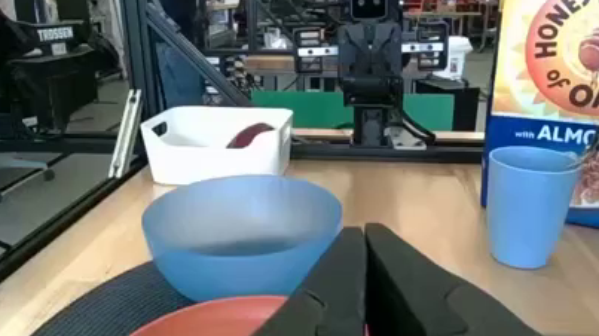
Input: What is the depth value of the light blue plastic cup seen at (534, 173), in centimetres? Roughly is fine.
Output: I'd estimate 41 cm.
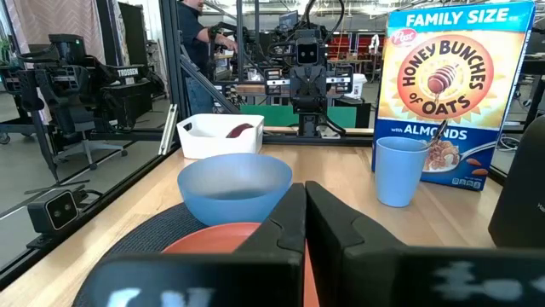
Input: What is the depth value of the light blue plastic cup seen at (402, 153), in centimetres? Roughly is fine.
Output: I'd estimate 41 cm.
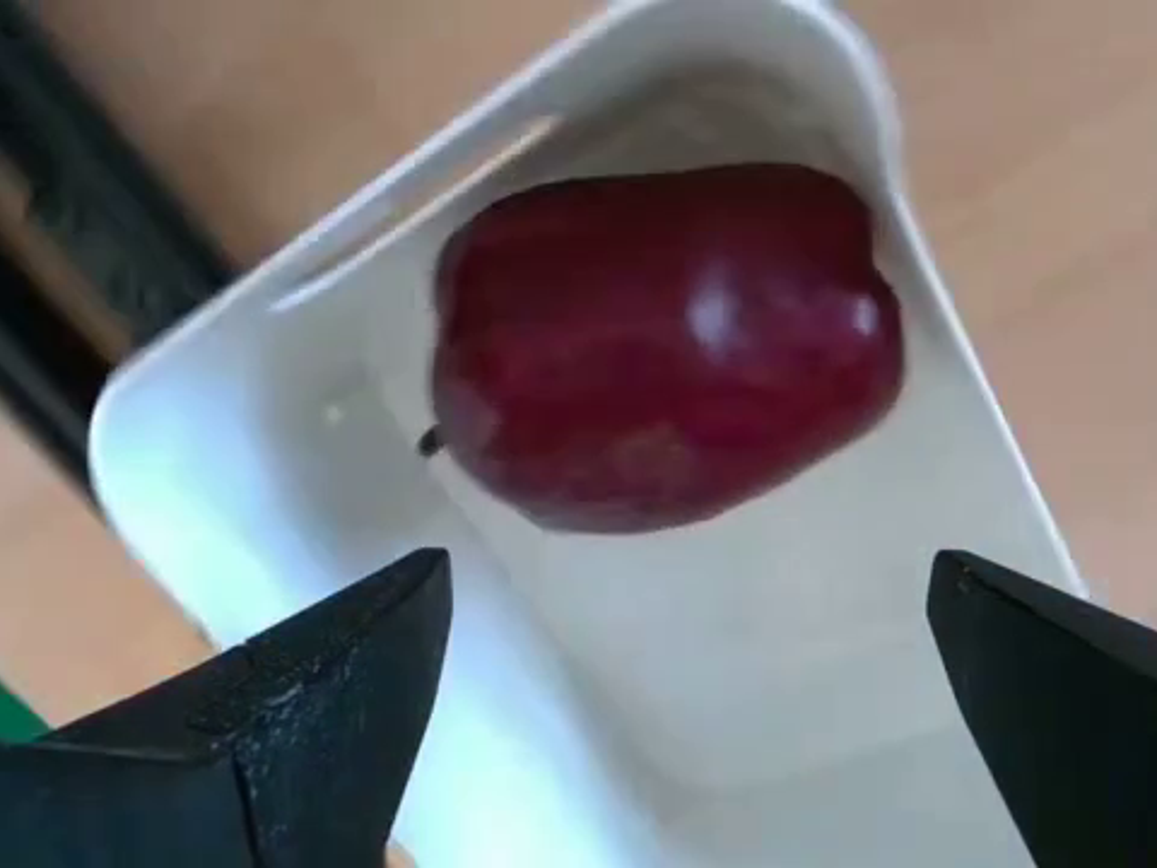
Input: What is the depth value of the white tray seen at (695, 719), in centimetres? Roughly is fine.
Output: I'd estimate 23 cm.
